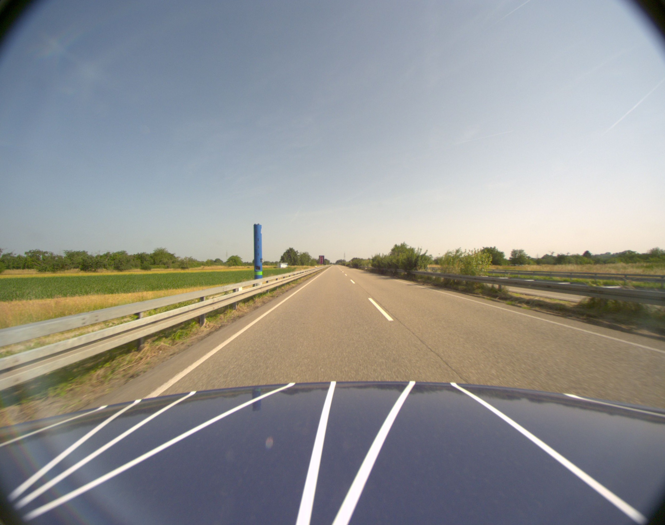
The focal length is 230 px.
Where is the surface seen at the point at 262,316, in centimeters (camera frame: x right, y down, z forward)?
(-235, 169, 768)

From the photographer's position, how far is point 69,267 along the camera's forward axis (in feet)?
251

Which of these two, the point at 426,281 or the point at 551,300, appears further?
the point at 426,281

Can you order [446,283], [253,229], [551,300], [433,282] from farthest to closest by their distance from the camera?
[433,282] → [446,283] → [253,229] → [551,300]

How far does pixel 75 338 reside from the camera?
3.13 metres

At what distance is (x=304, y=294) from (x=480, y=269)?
9128 millimetres

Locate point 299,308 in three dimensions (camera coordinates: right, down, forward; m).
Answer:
(-1.31, 1.64, 8.82)

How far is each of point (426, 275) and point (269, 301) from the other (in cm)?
1215

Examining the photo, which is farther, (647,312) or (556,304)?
(556,304)

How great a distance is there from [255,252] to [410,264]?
46.2ft

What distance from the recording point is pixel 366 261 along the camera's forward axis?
50.8 meters

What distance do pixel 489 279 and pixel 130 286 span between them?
39.0 metres

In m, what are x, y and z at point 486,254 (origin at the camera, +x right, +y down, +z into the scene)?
(7.88, -0.52, 12.02)

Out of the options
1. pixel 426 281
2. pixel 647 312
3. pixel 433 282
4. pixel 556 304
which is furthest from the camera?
pixel 426 281

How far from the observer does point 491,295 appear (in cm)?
1037

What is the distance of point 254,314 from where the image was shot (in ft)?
28.0

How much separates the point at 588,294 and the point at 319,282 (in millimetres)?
16258

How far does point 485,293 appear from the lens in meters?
10.9

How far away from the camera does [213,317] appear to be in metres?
7.27

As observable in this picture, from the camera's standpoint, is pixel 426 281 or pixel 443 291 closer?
pixel 443 291

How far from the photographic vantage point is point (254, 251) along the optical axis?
13.5 m

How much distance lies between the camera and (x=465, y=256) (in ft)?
41.2

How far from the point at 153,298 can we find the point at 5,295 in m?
20.6
